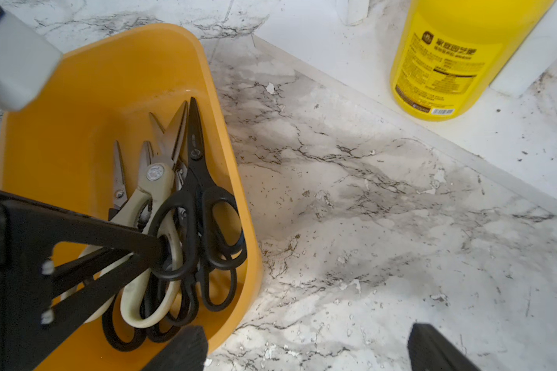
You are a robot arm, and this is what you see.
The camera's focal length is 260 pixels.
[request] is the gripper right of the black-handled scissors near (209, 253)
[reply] Yes
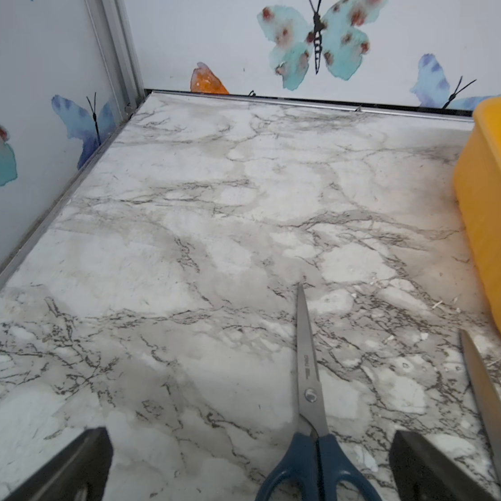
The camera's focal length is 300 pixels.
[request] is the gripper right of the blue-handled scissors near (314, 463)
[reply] No
